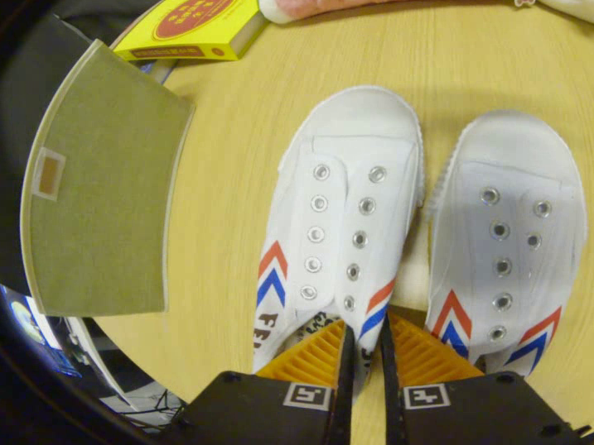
For point x=567, y=73 versus point x=512, y=31, the deeper object is point x=512, y=31.
Measured from the camera, point x=504, y=67 is 0.128 meters away.
Point x=410, y=242 has a depth from the camera of 0.152 meters.
The range from the camera to point x=210, y=230 is 0.231 meters.
Point x=192, y=136 is at a depth of 0.271 meters.
